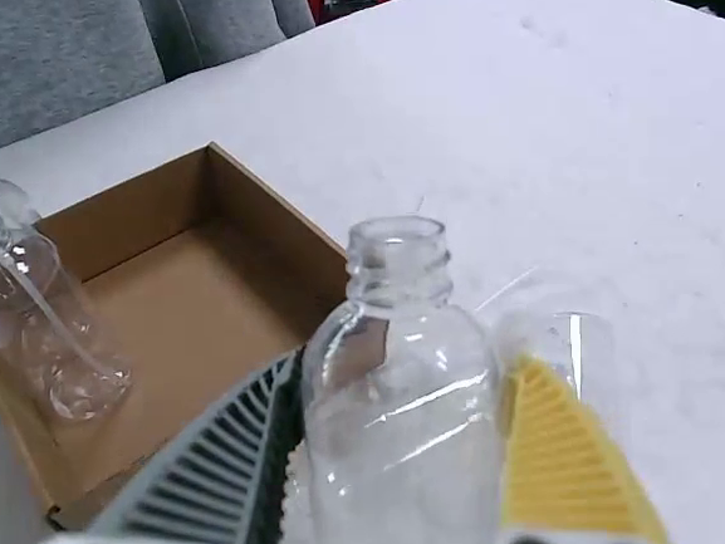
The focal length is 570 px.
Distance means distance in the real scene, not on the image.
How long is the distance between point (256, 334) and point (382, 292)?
0.744ft

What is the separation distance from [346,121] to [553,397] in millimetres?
424

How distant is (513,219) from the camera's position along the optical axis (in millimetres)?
391

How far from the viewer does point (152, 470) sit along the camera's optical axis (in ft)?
0.288

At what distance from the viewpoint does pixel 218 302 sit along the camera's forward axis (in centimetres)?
35.9

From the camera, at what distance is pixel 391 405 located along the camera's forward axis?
0.392 feet

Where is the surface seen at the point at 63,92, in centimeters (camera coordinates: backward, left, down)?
(-49.0, 25.7, -15.4)

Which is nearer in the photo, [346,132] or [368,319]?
[368,319]

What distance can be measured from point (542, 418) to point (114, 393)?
272 mm

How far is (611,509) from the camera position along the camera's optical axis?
0.268 feet

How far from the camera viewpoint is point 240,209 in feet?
1.251

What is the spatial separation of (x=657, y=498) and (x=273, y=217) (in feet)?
0.804

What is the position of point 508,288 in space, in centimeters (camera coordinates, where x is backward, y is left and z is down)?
(-34.2, -8.8, 1.0)

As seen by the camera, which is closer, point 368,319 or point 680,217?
point 368,319

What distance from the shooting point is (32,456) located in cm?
22.5

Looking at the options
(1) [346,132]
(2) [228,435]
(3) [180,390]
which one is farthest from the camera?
(1) [346,132]

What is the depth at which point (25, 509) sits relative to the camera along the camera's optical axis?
275mm

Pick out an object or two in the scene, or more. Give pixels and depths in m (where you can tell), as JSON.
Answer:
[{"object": "cardboard box", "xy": [265, 233], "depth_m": 0.367}, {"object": "clear open-necked bottle", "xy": [397, 402]}]
